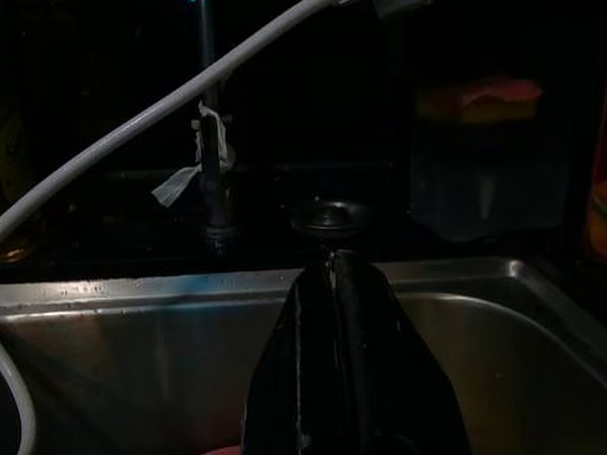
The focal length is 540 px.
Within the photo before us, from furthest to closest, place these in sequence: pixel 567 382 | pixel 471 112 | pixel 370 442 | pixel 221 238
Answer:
pixel 221 238 > pixel 471 112 > pixel 567 382 > pixel 370 442

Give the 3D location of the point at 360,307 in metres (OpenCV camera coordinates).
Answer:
(0.009, 0.012, 0.085)

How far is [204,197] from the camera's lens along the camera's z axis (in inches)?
18.95

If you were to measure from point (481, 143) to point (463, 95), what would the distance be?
4.2 centimetres

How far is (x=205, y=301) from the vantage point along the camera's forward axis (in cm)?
45.1

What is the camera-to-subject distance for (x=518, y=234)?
0.49 m

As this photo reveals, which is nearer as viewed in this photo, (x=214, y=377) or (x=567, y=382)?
(x=567, y=382)

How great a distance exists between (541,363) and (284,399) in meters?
0.38

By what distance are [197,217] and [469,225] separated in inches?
9.99

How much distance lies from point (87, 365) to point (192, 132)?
229 mm

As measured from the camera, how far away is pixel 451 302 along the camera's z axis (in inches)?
17.78

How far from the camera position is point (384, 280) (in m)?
0.10

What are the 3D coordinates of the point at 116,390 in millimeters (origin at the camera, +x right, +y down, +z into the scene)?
(-158, 137, 463)

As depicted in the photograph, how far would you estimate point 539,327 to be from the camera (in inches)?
16.15

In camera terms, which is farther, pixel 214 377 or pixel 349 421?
pixel 214 377

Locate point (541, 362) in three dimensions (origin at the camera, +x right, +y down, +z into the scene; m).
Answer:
(0.173, 0.098, 0.406)

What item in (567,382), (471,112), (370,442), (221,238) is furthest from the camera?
(221,238)

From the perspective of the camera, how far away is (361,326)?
3.19 inches

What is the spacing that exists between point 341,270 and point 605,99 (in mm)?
382

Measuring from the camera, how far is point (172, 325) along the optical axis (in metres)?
0.45

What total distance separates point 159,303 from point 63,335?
0.08 meters

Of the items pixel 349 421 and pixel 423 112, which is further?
pixel 423 112

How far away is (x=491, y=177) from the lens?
46.3 centimetres
